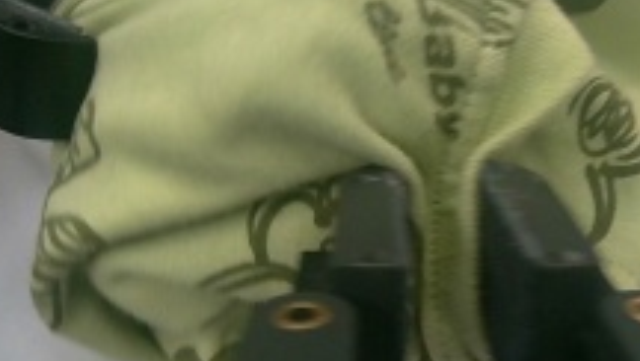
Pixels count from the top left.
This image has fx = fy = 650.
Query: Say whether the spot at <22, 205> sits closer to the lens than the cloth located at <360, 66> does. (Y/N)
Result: N
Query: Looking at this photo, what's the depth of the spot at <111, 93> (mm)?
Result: 107 mm
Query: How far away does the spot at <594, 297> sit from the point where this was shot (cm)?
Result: 7.2 cm
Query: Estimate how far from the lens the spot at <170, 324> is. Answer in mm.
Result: 108 mm
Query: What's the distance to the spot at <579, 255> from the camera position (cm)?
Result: 7.3 cm
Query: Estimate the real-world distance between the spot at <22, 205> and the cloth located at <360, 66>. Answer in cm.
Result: 16.4 cm
